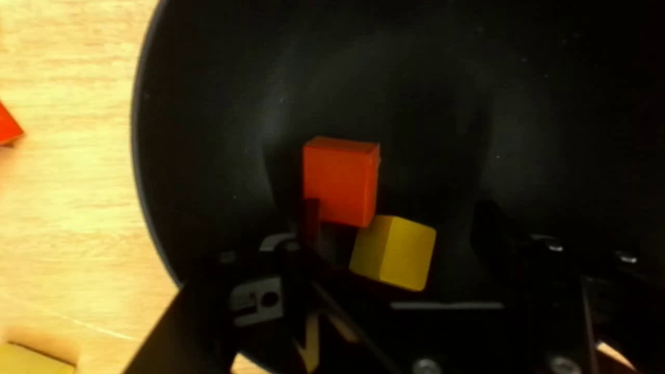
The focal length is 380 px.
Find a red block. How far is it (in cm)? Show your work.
Pixel: (340, 161)
Edge pixels: (335, 222), (342, 139)
Size in the image = √((342 - 335)² + (222 - 139)²) = 83 px
Physical size ≈ 3.4 cm
Depth = focal length × physical size / size in the image = 380 × 3.4 / 83 = 15.6 cm
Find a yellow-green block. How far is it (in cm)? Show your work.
Pixel: (393, 248)
Edge pixels: (356, 240), (430, 260)
Size in the image = √((430 - 356)² + (260 - 240)²) = 77 px
Physical size ≈ 3.2 cm
Depth = focal length × physical size / size in the image = 380 × 3.2 / 77 = 15.8 cm
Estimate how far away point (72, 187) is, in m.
0.169
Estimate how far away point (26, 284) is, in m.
0.177
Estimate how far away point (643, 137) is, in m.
0.134
